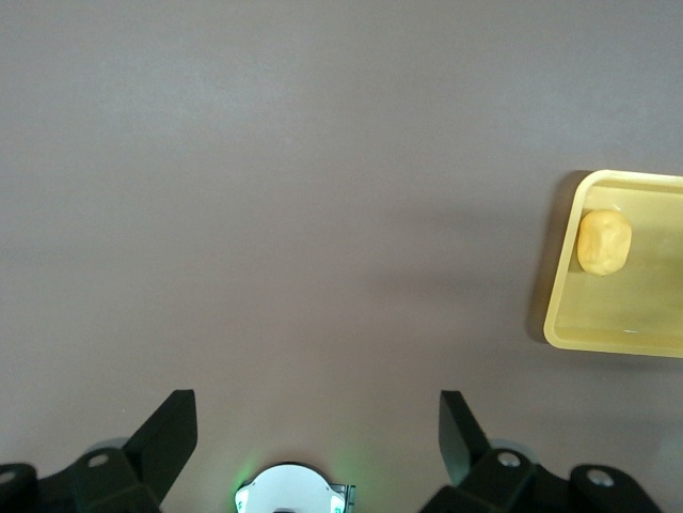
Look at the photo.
How far do you reckon the potato @ (605, 242) is from the tray @ (556, 321) (centimetres)? 13.9 cm.
Please estimate the real-world length of the potato, taking its longest visible dimension. (Unit: centimetres) 9.3 cm.
